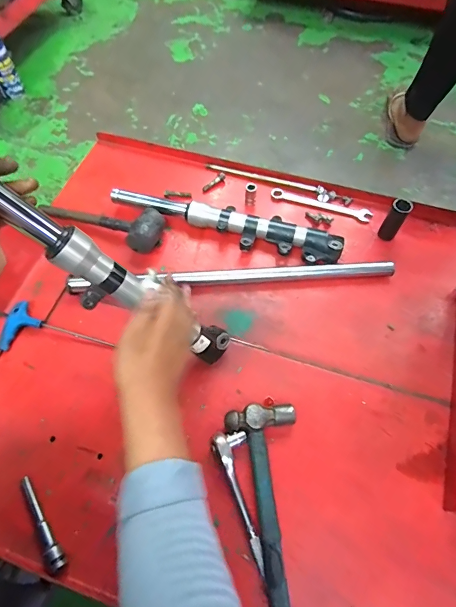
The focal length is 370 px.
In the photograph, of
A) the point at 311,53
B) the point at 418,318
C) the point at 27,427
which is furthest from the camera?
the point at 311,53

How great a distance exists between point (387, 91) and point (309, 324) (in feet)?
3.175

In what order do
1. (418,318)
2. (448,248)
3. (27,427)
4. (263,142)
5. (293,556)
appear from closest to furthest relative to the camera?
(293,556)
(27,427)
(418,318)
(448,248)
(263,142)

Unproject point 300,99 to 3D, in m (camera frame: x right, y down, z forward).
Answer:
(0.217, -0.615, 1.119)

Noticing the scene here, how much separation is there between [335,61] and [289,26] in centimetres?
26.2

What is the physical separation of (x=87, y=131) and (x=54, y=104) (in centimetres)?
16.3

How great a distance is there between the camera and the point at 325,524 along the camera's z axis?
482mm

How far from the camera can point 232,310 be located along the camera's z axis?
615 mm

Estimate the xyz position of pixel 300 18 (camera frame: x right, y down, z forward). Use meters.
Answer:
(0.267, -1.049, 1.368)

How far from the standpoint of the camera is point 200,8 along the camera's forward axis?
4.650ft

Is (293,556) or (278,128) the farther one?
(278,128)

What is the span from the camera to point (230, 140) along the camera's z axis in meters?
1.048

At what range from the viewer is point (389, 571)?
1.514ft

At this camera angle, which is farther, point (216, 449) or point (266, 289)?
point (266, 289)

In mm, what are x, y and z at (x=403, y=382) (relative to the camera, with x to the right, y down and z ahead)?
(268, 120, 571)

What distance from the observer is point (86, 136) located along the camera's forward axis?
1075mm

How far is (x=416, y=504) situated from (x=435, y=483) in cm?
3.8

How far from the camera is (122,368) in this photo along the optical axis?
0.384m

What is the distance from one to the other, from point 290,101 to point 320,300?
0.768m

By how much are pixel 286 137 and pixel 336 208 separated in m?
0.422

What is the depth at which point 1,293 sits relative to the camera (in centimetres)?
63.1

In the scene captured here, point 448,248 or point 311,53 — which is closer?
point 448,248

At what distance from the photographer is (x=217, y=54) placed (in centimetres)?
128.1
